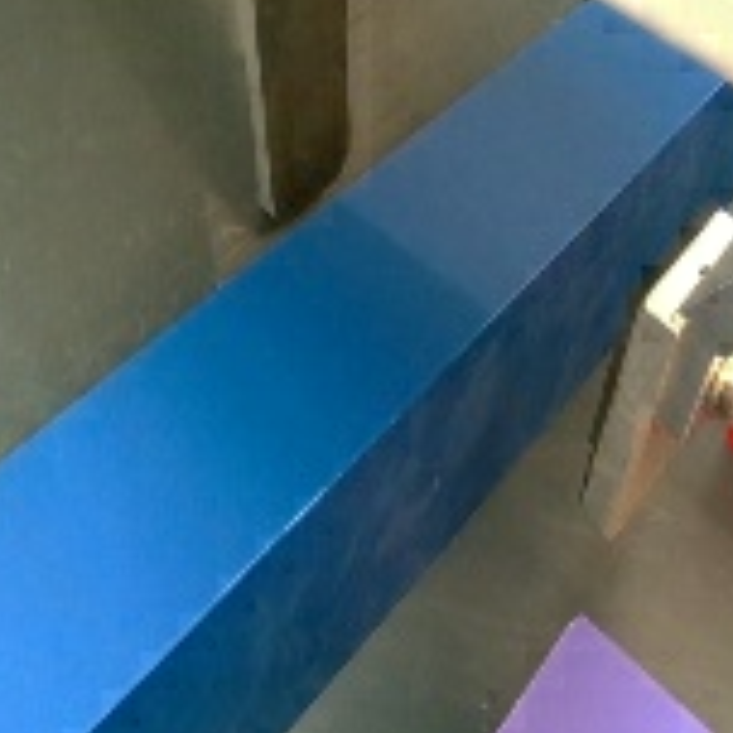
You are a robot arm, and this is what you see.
[request] I'd like the distance from the camera to the point at (301, 638). (Unit: metres) Roughly is fine. Digits only.
[reply] 0.11
[request] Give me the direct distance from the point at (315, 730) to the point at (248, 629). (Unit: metres) Roughly is fine. Digits only.
[reply] 0.03
[request] I'd like to know the distance between the point at (301, 638) and the point at (566, 161). (Unit: metres) Roughly is fine. Digits only.
[reply] 0.08
[request] How distant is the point at (50, 730) from the point at (176, 610) (metres)? Roughly is fine. Digits only.
[reply] 0.02
[request] Which of the two, the point at (176, 610) or the point at (566, 161), is further from the camera?
[reply] point at (566, 161)
[request] Can you tell how far the point at (248, 629) is from the camera (metres)? Roughly is fine. Digits only.
[reply] 0.10
[request] the depth at the point at (484, 267) (metres)? Roughly is fine. Digits only.
[reply] 0.13
[request] what is distance of the point at (50, 730) to the camera
(Unit: metres) Roughly is fine. Digits only.
[reply] 0.09
